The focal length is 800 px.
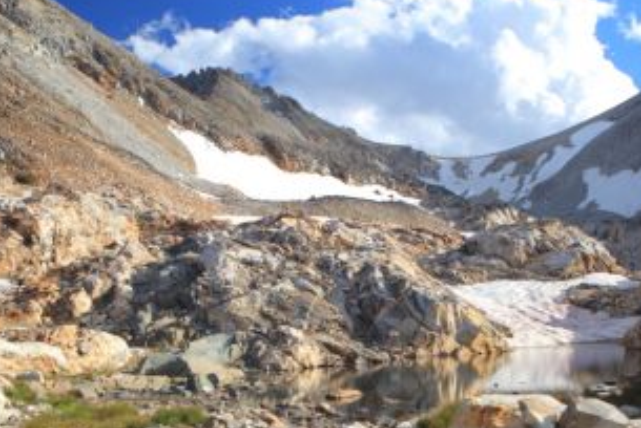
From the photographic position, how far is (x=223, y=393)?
2841 cm

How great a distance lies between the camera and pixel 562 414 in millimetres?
9344

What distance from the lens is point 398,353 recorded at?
4505 cm

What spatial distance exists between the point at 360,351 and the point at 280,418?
21701 mm

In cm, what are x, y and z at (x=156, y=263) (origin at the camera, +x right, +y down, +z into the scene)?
(-998, 309, 4916)

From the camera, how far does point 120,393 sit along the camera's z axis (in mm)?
26429

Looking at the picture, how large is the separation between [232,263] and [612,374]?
23082 millimetres

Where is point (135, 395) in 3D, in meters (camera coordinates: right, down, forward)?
(-6.12, 6.05, 26.29)

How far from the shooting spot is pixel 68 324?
3926 cm

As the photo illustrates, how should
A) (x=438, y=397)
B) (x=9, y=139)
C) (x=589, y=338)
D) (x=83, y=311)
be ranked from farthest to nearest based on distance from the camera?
(x=9, y=139) > (x=589, y=338) > (x=83, y=311) > (x=438, y=397)

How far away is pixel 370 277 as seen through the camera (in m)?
50.6

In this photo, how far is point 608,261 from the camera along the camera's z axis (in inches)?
3092

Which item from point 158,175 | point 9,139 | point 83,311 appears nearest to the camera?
point 83,311

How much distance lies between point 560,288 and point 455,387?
3673 centimetres

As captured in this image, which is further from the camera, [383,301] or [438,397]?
[383,301]

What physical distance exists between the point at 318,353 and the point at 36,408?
22045mm

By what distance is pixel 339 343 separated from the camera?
43610 millimetres

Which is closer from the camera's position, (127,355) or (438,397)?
(438,397)

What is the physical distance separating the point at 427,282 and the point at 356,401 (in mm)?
26913

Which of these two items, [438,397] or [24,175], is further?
[24,175]

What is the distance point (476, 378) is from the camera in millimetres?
35814

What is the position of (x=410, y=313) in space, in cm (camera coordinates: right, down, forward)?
(558, 619, 4870)

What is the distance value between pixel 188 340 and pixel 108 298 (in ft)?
20.4
